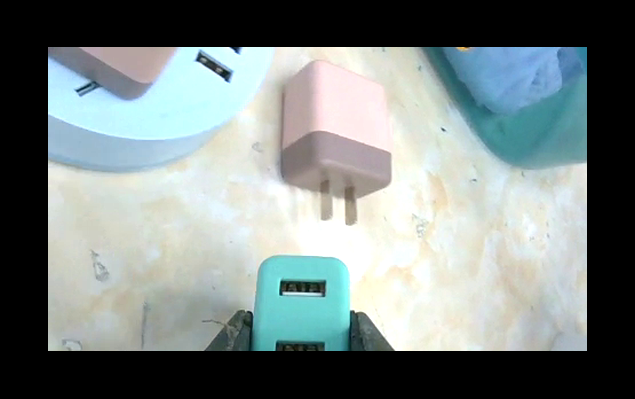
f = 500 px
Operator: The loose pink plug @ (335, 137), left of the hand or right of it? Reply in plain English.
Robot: To line up with the loose pink plug @ (335, 137), the gripper must shift right.
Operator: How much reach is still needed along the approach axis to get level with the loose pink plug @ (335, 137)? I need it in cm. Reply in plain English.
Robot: In the pointing direction, the distance still to close between the jaws and the loose pink plug @ (335, 137) is 7.4 cm.
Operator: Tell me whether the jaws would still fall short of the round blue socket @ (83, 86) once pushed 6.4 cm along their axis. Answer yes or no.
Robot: No.
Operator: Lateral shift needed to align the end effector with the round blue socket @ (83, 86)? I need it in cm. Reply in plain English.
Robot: The TCP must translate sideways to align with the round blue socket @ (83, 86), by 6.0 cm to the left.
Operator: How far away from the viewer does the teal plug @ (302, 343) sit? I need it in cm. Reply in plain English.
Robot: The depth of the teal plug @ (302, 343) is 12.7 cm.
